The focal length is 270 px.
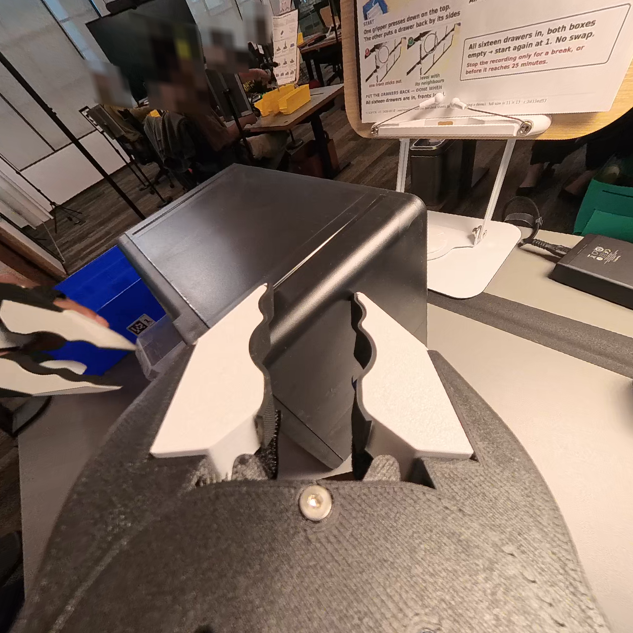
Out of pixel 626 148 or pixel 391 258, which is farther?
pixel 626 148

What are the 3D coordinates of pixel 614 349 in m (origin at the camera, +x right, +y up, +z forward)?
(0.301, -0.034, 0.272)

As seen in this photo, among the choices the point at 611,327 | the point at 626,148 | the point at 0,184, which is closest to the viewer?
the point at 611,327

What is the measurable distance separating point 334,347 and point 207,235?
0.142 m

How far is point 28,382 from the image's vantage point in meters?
0.233

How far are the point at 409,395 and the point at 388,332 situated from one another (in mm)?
31

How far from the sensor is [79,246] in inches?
149.57

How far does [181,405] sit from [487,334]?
1.138 ft

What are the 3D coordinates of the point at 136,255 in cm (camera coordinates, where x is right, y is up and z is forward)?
(-15.8, 5.4, 23.7)

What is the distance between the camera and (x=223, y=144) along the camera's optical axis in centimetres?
192.6

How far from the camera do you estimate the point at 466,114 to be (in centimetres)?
31.9

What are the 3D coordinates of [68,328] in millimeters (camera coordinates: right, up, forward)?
(-221, -11, 241)

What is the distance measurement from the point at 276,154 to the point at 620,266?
2.532m

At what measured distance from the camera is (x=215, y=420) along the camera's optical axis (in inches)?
2.71

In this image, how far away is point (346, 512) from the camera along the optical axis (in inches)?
1.94

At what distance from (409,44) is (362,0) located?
83mm

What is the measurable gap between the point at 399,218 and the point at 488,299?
0.259 metres

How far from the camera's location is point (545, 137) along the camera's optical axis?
28.4 centimetres

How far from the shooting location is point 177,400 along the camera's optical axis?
74 millimetres

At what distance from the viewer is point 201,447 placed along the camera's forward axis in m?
0.063

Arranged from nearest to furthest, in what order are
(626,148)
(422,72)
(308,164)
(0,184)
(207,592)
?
(207,592) → (422,72) → (626,148) → (308,164) → (0,184)

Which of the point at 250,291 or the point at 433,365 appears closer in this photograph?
the point at 433,365

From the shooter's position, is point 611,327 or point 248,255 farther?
point 611,327
